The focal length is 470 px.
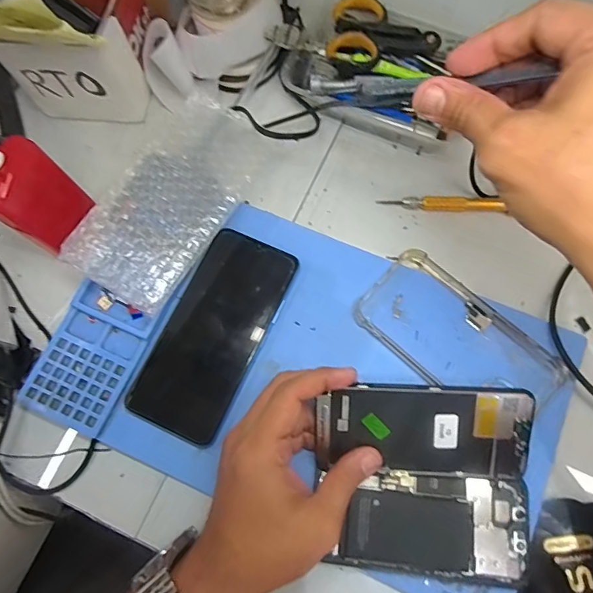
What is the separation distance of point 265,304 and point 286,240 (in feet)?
0.193

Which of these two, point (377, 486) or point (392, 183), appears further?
point (392, 183)

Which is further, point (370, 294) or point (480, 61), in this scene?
point (370, 294)

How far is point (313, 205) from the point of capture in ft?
1.355

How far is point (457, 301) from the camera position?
0.367 m

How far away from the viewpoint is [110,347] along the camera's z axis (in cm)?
36.8

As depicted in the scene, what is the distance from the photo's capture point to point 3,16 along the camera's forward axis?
1.038 ft

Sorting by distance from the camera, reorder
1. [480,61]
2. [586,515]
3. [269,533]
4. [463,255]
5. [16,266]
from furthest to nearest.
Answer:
1. [16,266]
2. [463,255]
3. [586,515]
4. [269,533]
5. [480,61]

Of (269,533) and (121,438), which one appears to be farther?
(121,438)

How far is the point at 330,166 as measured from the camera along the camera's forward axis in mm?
424

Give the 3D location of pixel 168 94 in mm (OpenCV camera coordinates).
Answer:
(-120, -190, 450)

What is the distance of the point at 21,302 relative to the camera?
0.406 metres

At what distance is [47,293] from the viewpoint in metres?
0.424

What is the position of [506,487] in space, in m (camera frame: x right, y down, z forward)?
(0.147, 0.133, 0.317)

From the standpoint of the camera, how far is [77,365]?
365 millimetres

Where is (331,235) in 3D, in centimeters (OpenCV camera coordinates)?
(3.1, -5.3, 40.3)

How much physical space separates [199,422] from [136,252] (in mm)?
134

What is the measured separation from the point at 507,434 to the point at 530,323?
9.7cm

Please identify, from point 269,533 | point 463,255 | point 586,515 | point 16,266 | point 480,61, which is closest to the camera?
point 480,61

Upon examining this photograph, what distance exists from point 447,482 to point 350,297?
15.5cm

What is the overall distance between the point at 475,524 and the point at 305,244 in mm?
244

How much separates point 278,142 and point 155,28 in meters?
0.146

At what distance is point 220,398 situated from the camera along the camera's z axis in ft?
1.151
